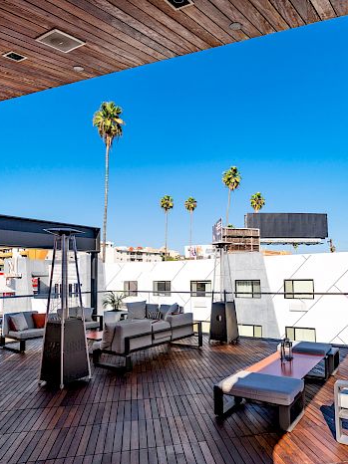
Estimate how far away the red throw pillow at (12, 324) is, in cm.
712.3
